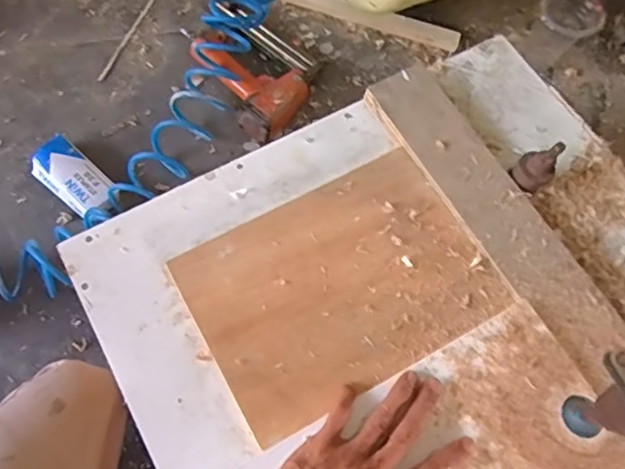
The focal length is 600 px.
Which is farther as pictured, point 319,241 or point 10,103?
point 10,103

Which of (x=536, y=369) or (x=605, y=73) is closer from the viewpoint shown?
(x=536, y=369)

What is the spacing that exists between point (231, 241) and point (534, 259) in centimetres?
29.1

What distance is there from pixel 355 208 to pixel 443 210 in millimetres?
88

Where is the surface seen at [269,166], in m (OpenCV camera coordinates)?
(-0.045, -0.071, 0.619)

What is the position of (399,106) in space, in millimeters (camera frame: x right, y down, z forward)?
(90, -136, 643)

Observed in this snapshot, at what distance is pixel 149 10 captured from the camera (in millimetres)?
918

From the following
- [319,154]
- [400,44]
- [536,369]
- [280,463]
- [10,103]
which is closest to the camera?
[280,463]

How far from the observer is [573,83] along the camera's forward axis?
0.978 m

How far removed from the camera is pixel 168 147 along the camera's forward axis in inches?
32.66

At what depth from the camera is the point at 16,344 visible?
72.8 cm

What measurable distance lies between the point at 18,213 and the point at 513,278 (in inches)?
25.07

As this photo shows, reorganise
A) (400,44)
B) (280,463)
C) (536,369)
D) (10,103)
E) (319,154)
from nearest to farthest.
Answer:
(280,463) → (536,369) → (319,154) → (10,103) → (400,44)

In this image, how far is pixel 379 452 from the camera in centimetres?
49.6

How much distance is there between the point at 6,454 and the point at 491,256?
0.488m

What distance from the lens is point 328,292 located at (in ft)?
1.882

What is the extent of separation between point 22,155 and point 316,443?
2.014 feet

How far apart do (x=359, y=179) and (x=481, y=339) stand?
0.191 meters

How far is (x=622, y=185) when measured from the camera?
2.189ft

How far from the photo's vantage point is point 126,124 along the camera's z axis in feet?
2.770

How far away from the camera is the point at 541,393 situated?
0.551 m

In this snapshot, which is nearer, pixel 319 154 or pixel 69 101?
pixel 319 154

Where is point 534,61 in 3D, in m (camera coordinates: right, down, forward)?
(0.349, -0.276, 0.990)
